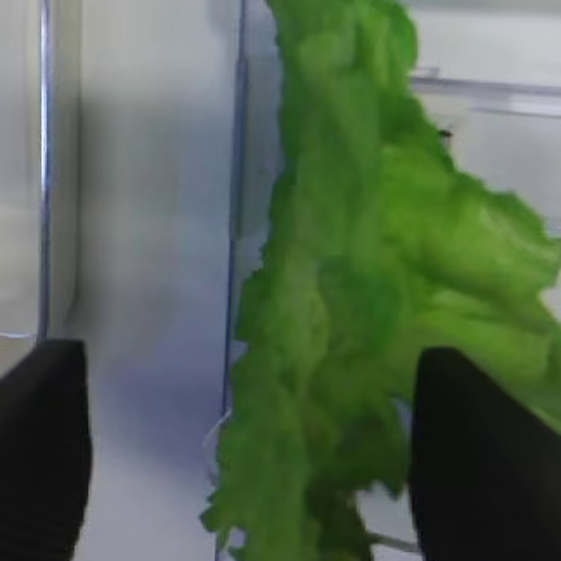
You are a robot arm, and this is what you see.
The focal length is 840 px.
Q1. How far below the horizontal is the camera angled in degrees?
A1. 65 deg

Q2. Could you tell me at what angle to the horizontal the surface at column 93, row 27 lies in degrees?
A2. 0 deg

